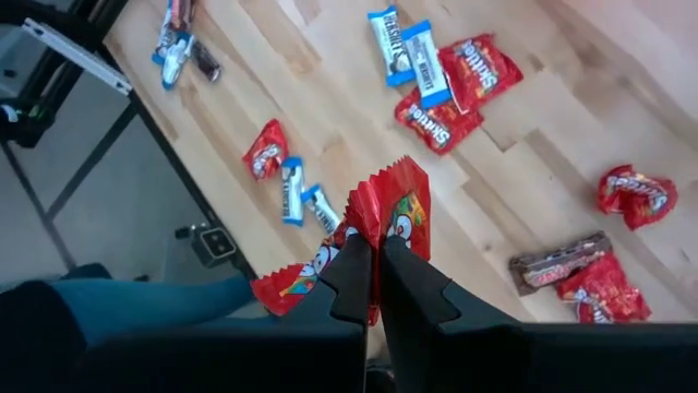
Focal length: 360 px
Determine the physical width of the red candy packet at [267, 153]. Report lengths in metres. The red candy packet at [267, 153]: about 0.070 m.
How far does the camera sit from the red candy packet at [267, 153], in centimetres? It's 48.1 cm away.
